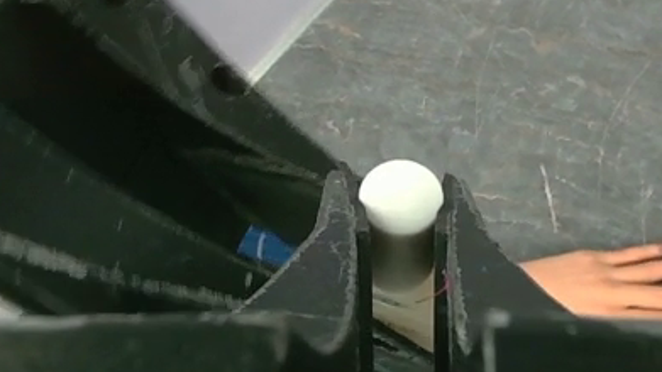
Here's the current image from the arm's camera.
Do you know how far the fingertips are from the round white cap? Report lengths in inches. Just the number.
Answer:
1.1
